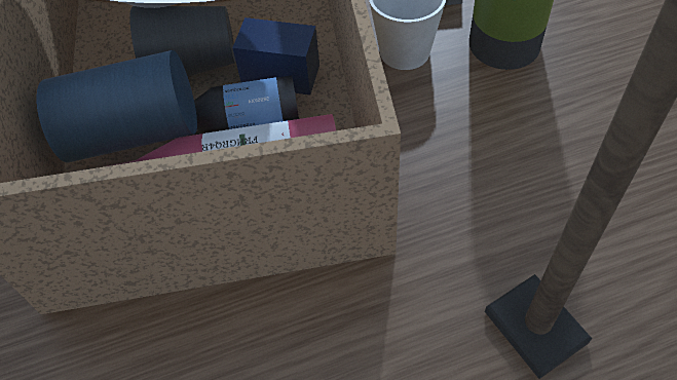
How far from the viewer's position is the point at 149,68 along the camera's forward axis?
1.868 feet

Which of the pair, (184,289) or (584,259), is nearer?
(584,259)

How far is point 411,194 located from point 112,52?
362mm

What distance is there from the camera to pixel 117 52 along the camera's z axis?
2.421 ft

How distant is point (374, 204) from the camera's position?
0.521 m

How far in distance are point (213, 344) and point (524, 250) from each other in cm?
27.2

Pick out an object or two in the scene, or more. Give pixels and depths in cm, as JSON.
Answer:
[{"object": "cup", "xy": [406, 3], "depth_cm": 70.5}, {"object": "mug", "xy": [116, 107], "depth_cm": 56.5}]

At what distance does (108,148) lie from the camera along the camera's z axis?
1.930 ft

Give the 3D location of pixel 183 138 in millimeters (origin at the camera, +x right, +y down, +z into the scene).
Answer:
(-135, -45, 601)

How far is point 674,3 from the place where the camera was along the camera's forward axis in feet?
0.857

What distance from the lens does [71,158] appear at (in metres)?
0.592

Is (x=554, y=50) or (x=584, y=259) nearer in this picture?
(x=584, y=259)

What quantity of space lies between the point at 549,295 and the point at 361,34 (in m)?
0.231

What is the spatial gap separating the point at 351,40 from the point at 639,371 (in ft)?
1.139

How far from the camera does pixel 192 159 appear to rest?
44.8cm

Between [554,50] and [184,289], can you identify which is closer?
[184,289]

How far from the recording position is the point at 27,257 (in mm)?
504

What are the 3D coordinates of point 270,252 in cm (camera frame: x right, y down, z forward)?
(-5.4, 5.0, 55.5)
